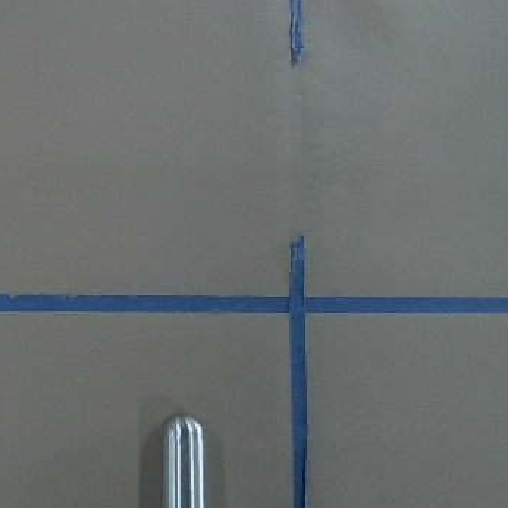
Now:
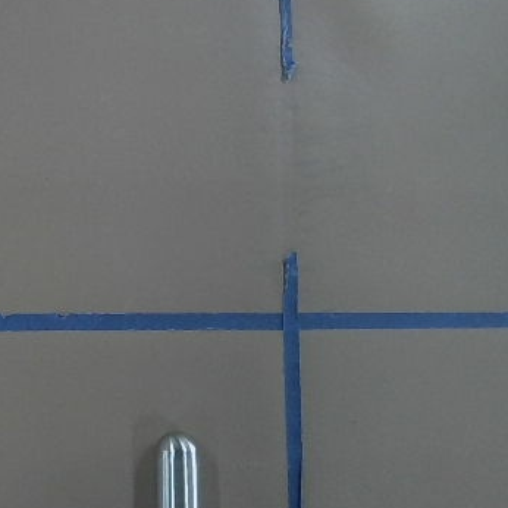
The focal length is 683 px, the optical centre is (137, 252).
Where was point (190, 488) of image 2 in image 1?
[196, 468]
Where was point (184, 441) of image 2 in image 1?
[190, 421]
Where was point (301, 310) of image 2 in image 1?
[308, 294]
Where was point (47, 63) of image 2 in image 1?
[57, 45]
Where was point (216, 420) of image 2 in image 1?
[222, 402]
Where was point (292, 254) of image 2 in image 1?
[300, 238]
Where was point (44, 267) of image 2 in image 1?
[53, 249]
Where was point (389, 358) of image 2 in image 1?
[395, 343]
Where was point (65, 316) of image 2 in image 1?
[73, 297]
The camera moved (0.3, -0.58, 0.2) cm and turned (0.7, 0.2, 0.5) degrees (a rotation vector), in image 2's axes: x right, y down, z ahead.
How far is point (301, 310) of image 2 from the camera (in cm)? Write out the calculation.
Same point in image 1: (308, 294)
Lens distortion: small
With the camera's turn undone = (308, 294) rotated by (-0.7, -0.2, -0.5) degrees = (306, 301)
Parallax in y = 301 - 310 = -9 px, too small to triangulate
Depth by eye: about 40.4 cm
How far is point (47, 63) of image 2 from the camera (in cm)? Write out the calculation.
Same point in image 1: (57, 45)
Lens distortion: small
With the camera's turn undone = (57, 45) rotated by (-0.7, -0.2, -0.5) degrees = (53, 55)
Parallax in y = 55 - 63 = -8 px, too small to triangulate
Depth by eye: about 39.6 cm
